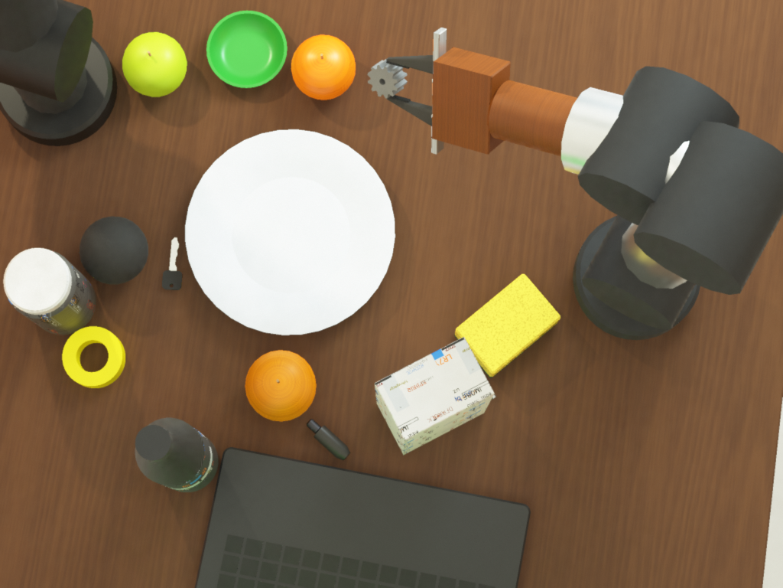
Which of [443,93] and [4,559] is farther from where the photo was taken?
[4,559]

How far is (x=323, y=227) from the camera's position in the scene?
1.62 meters

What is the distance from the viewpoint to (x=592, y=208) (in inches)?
63.88

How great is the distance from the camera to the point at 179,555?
5.131ft

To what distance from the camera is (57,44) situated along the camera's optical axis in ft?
4.73

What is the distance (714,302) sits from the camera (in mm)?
1606

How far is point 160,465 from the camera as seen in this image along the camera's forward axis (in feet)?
4.58

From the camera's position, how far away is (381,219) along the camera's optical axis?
5.260 feet

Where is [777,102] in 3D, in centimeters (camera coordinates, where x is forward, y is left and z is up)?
(164.1, -39.4, 19.6)

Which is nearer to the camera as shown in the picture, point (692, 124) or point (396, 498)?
point (692, 124)

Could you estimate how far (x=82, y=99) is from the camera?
160.7cm

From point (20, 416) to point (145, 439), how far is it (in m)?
0.28

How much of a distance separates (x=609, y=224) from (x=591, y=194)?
26.2 cm

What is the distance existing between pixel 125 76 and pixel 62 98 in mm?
135

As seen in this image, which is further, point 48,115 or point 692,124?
point 48,115

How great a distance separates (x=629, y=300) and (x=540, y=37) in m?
0.33

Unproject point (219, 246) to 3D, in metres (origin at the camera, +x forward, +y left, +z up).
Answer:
(1.608, 0.172, 0.048)
